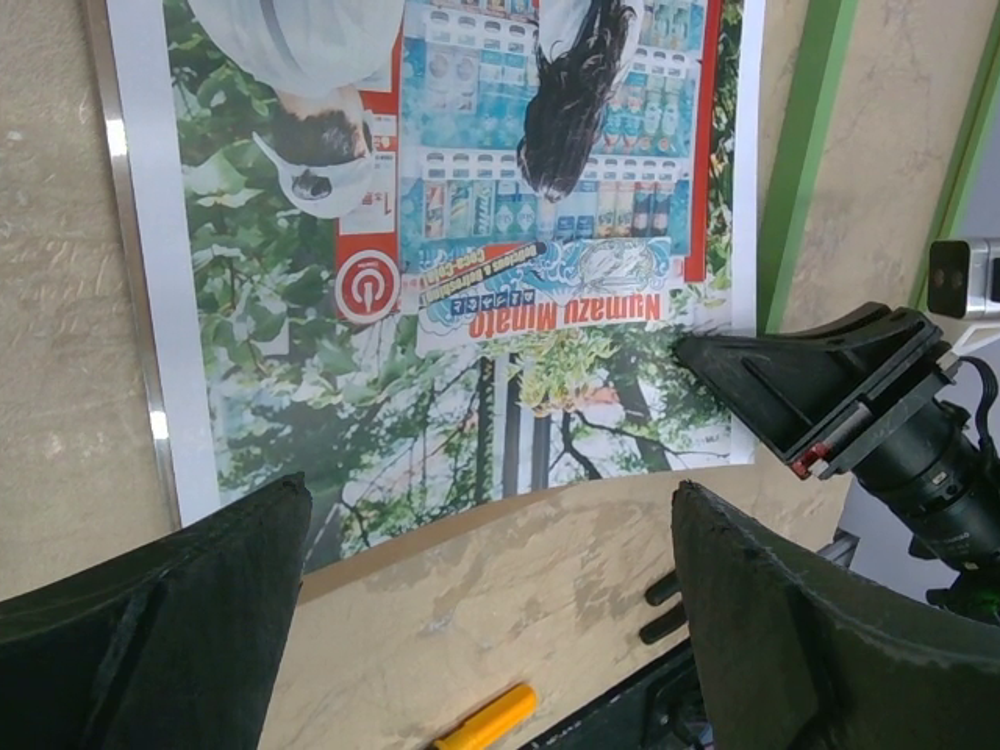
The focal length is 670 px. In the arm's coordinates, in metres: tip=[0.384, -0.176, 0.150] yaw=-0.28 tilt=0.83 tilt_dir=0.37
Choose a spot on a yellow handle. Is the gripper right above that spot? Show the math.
Yellow handle: pixel (510, 710)
Where the gripper would land: (262, 344)
Error right in the picture ≈ 0.115 m
Error up in the picture ≈ -0.257 m
Picture right, in the arm's axes = (cos(yaw), sin(yaw)) = (cos(-0.28), sin(-0.28)) = (0.961, -0.276)
Picture up, in the arm's axes = (-sin(yaw), cos(yaw)) = (0.276, 0.961)
Move = error right × picture right + error up × picture up = 0.115 × (0.961, -0.276) + (-0.257) × (0.276, 0.961) = (0.040, -0.279) m
New position = tip + move = (0.384, -0.176) + (0.040, -0.279) = (0.424, -0.455) m
Distance to move = √(0.040² + (-0.279)²) = 0.282 m
Lined up (within 0.02 m)? 0.282 ≥ 0.02, so no
